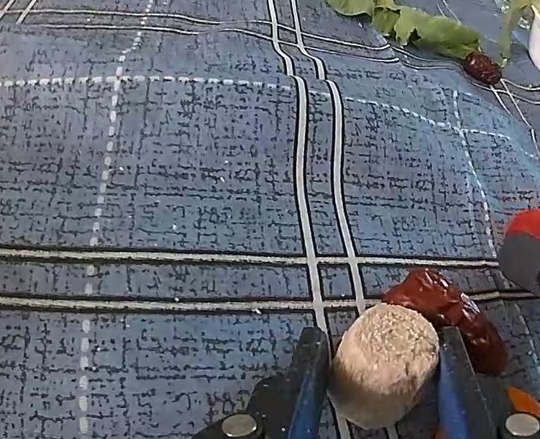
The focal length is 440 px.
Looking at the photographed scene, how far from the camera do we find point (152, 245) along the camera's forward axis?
13.6 centimetres

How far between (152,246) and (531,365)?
0.463 ft

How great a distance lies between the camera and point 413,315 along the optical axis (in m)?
0.108

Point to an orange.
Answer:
(521, 401)

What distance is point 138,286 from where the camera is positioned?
0.417 feet

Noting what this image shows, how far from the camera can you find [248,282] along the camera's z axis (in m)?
0.136

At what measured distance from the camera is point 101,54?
0.509ft

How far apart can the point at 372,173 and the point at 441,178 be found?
3.2 centimetres

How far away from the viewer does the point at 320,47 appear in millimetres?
231

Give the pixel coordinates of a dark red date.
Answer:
[449,311]

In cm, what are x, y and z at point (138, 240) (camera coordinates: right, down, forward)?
(-4.2, 0.6, 13.5)

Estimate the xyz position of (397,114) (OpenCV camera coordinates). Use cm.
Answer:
(5.3, -4.5, 17.9)

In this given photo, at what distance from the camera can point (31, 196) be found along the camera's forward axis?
0.442 ft

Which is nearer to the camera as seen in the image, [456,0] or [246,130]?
[246,130]

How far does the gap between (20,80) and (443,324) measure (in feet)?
0.570

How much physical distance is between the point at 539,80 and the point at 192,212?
0.965 feet

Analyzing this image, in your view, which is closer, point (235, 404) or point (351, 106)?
point (235, 404)

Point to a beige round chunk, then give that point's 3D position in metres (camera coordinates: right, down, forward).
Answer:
[382, 376], at (0.026, 0.038, 0.100)

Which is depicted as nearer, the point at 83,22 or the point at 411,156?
the point at 411,156

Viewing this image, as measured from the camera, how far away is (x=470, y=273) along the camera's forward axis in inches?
6.33
